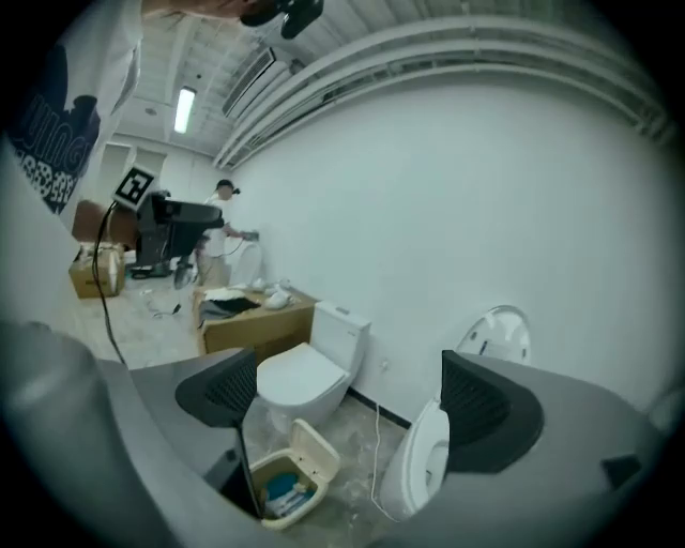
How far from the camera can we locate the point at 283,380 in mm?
662

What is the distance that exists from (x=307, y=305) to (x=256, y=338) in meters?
0.412

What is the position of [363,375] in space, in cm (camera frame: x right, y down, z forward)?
(14.3, 71.7, 101.9)

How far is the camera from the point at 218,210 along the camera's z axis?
0.220m

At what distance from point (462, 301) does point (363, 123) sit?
1487mm

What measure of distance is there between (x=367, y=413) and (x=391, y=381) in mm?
340

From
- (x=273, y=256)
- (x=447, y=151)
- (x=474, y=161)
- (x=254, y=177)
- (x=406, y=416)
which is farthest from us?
(x=254, y=177)

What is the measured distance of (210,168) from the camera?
242.1cm

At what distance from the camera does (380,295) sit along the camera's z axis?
0.964 metres

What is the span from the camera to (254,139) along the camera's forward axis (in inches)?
72.86

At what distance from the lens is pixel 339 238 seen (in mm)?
1152

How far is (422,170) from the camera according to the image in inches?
31.90

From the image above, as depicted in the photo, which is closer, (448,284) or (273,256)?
(448,284)

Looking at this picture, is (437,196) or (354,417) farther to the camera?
(354,417)

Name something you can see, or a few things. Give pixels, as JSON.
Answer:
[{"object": "lid", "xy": [308, 448]}]

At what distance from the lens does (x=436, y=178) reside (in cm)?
76.6

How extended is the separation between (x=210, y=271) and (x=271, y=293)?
0.891m

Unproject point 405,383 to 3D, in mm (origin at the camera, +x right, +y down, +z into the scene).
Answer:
(381, 680, 842)
